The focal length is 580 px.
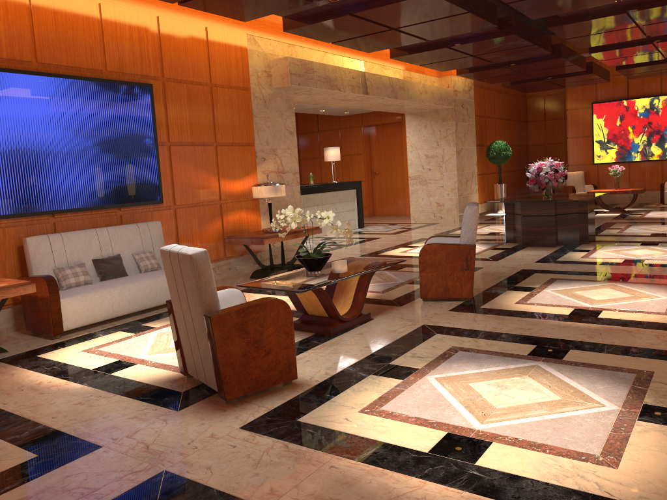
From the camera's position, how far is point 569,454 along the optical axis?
2670 millimetres

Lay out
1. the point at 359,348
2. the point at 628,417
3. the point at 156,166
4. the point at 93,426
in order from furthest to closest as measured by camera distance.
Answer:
the point at 156,166 → the point at 359,348 → the point at 93,426 → the point at 628,417

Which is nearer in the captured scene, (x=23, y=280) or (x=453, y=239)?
(x=23, y=280)

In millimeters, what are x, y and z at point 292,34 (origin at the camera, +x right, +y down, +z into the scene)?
(-667, -3098, 9303)

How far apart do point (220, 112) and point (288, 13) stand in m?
1.68

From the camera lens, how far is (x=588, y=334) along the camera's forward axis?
4.45 m

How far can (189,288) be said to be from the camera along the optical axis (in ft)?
11.6

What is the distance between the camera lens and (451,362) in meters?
4.01

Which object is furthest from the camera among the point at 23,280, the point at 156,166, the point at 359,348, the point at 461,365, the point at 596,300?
the point at 156,166

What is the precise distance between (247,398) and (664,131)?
1540 centimetres

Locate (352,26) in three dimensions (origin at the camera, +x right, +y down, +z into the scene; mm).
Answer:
(254, -2657, 7641)

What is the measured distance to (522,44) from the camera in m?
9.56

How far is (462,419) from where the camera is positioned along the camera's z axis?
10.2ft

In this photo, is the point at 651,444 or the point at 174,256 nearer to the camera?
the point at 651,444

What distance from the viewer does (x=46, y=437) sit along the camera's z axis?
10.6 ft

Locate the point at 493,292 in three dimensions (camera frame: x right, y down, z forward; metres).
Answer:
(1.69, 0.69, 6.10)

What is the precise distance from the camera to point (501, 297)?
587 centimetres

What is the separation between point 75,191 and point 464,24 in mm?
5436

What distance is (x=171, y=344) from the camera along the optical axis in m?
4.92

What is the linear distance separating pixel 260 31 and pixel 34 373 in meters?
6.03

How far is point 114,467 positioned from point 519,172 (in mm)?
17770

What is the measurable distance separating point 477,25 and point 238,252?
15.2 feet

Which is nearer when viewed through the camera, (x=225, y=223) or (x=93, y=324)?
(x=93, y=324)
